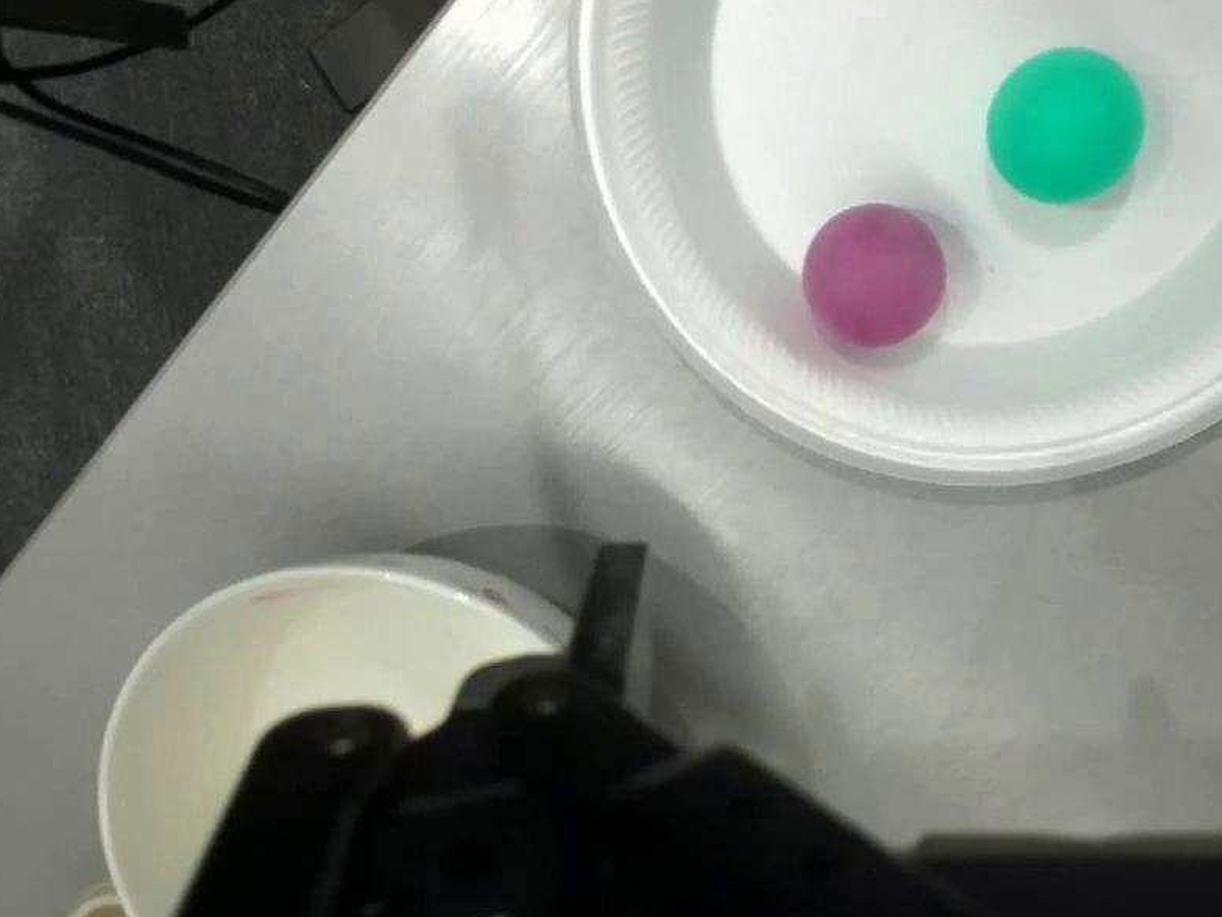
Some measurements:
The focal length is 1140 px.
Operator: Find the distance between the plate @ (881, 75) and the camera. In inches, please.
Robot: approximately 12.8 inches
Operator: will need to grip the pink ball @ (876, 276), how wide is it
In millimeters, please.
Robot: approximately 40 millimeters
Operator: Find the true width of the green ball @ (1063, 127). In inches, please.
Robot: approximately 1.5 inches
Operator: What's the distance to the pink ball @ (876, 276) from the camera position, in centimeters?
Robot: approximately 31.0 centimeters
